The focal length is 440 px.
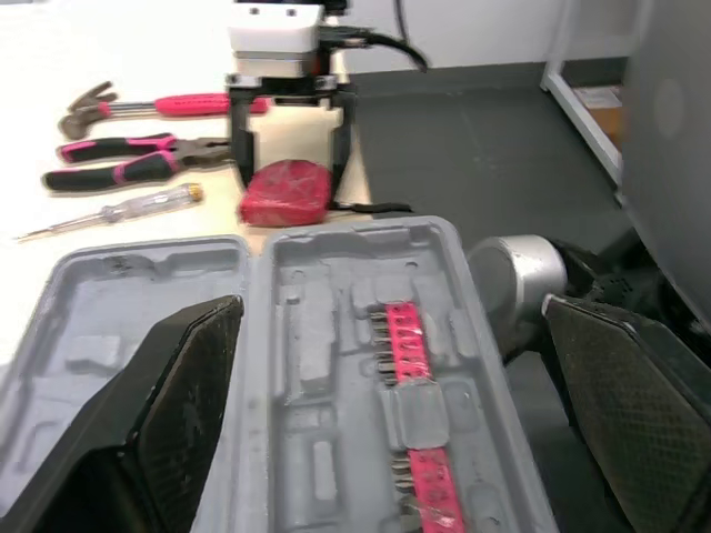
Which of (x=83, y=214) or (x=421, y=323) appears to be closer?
(x=421, y=323)

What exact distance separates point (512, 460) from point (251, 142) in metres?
0.244

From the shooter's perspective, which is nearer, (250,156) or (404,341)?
(404,341)

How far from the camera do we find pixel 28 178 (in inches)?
13.85

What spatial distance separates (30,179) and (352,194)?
26.4 centimetres

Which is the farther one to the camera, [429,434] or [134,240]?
[134,240]

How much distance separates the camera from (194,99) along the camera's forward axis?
393 mm

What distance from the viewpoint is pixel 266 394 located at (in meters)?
0.206

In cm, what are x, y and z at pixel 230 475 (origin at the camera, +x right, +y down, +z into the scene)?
(-5.6, 9.3, 19.4)

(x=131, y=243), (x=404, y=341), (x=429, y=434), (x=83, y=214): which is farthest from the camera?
(x=83, y=214)

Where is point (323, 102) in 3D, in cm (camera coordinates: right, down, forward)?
(-2.2, -11.2, 29.6)

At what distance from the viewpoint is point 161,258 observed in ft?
0.882

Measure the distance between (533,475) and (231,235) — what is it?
207 millimetres

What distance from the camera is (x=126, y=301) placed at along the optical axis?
0.259 meters

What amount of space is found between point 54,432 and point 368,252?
0.189m

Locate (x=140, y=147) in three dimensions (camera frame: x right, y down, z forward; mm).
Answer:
(-175, -98, 353)

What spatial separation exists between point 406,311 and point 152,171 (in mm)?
231

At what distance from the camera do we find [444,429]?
0.195 metres

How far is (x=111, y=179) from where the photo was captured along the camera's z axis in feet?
1.095

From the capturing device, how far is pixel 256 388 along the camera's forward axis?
0.210 meters

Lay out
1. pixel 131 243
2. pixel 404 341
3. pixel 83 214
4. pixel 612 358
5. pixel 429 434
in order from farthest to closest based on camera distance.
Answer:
pixel 83 214 > pixel 131 243 > pixel 404 341 > pixel 429 434 > pixel 612 358

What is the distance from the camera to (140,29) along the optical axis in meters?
0.516

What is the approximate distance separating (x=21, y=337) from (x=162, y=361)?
224 mm
